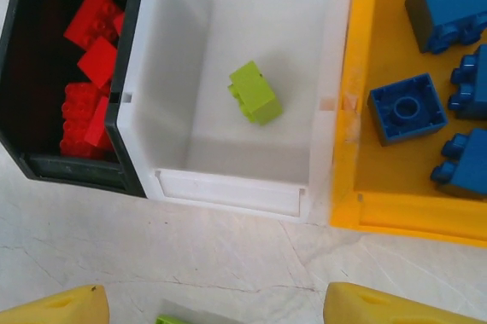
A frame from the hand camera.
Suppose a cable pulls the blue brick near column 406, row 109 and the small red square plastic brick near column 98, row 11 toward the lens at the same speed. Does the blue brick near column 406, row 109 arrive first? -> yes
Would the blue brick near column 406, row 109 have to shift left in the image to move horizontally toward the small red square plastic brick near column 98, row 11? -> yes
If the arm jogs its gripper a bit to the left in the camera image, does that move it away from or toward the small red square plastic brick near column 98, row 11? -> toward
Compared with the blue brick near column 406, row 109, does the small red square plastic brick near column 98, row 11 have more room between it and the photo's top edge? -> no
